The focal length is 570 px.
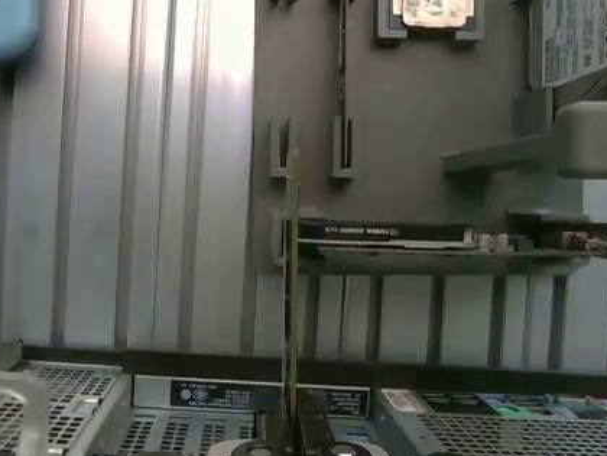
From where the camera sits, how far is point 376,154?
1.166 ft

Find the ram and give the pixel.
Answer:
(294,281)

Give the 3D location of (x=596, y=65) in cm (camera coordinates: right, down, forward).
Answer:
(14.5, -8.1, 29.3)

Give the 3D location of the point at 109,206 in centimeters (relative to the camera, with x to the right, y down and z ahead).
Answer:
(-12.1, -1.3, 34.4)

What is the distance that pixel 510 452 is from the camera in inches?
10.69

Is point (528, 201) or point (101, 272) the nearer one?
point (101, 272)

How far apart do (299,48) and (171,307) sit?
0.179 metres

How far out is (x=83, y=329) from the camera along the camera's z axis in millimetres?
345

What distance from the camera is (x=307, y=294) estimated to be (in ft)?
1.189

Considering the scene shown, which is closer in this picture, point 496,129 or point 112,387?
point 112,387

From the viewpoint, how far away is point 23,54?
0.334 m

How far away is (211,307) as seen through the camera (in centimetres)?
35.4

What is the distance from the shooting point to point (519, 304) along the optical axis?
379 mm

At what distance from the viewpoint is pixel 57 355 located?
0.339 metres

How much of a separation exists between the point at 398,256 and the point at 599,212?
5.35 inches

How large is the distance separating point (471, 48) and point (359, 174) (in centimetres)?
10.6

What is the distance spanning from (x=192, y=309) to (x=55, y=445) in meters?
0.131
